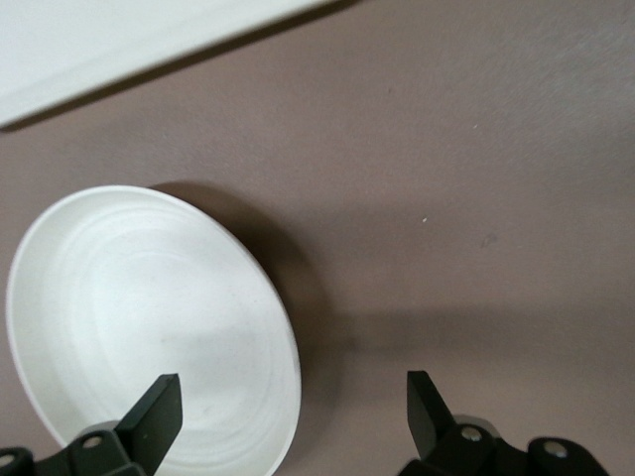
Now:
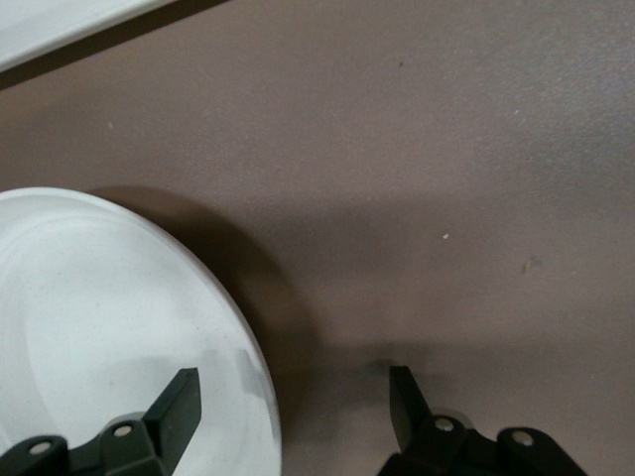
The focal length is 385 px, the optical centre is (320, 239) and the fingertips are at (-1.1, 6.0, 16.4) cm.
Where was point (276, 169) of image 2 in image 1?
[295, 169]
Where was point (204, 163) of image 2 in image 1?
[238, 165]
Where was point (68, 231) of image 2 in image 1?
[131, 219]
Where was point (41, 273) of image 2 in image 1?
[106, 253]
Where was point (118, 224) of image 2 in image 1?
[172, 213]
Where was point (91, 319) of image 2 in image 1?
[147, 291]
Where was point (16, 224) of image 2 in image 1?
[91, 214]
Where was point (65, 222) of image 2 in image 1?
[129, 212]
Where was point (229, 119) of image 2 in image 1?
[258, 131]
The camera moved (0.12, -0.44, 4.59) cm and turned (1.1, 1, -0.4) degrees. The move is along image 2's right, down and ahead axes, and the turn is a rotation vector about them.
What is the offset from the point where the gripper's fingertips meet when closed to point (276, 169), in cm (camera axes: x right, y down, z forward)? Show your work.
Same point in image 1: (295, 169)
Lens distortion: small
Corrected for the turn = (295, 169) rotated by (-1.1, -1, 0.4) degrees = (289, 176)
Disparity in x = 289 - 276 = 13 px
Pixels from centre = 289 - 320 = -31 px
Depth = (focal length * move right - pixels from centre * move ahead) / disparity = (385 * 0.12 - (-31) * 4.59) / 13 = (46.2 - (-142.29)) / 13 = 188.49 / 13 = 14.5 cm
Right of the camera = (x - centre x) * depth / focal length = (276 - 320) * 14.5 / 385 = -1.7 cm
Down from the camera = (y - centre y) * depth / focal length = (169 - 239) * 14.5 / 385 = -2.6 cm
From the fingertips = (right, down, depth) - fingertips = (-1.7, -2.6, 14.5) - (-1.1, 6.0, 16.4) = (-0.6, -8.6, -1.9) cm
Between the fingers? no
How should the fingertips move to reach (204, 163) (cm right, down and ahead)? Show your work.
Same point in image 1: (238, 165)
Lens distortion: small
Corrected for the turn = (238, 165) rotated by (-1.1, -1, 0.4) degrees = (232, 172)
Disparity in x = 232 - 204 = 28 px
Pixels from centre = 232 - 320 = -88 px
Depth = (focal length * move right - pixels from centre * move ahead) / disparity = (385 * 0.12 - (-88) * 4.59) / 28 = (46.2 - (-403.92)) / 28 = 450.12 / 28 = 16.1 cm
Right of the camera = (x - centre x) * depth / focal length = (204 - 320) * 16.1 / 385 = -4.9 cm
Down from the camera = (y - centre y) * depth / focal length = (163 - 239) * 16.1 / 385 = -3.2 cm
From the fingertips = (right, down, depth) - fingertips = (-4.9, -3.2, 16.1) - (-1.1, 6.0, 16.4) = (-3.8, -9.2, -0.3) cm
Between the fingers? no
